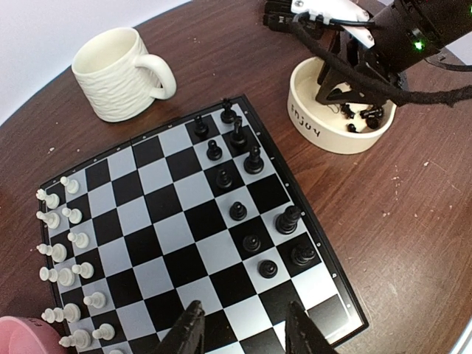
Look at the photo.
> In this picture, the board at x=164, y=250 is left of the gripper or right?
left
> how far do the fingers have to go forward to get to the board
Report lengths in centimeters.
10.4
> What is the fingertip distance to the white cat-ear bowl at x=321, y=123 in centimeters?
19.7
> Tell me whether the black pawn at x=285, y=221 is left or right of the end effector.
right
> What's the approach distance from the fingertips to the black pawn at x=285, y=221 in centimeters?
11.3
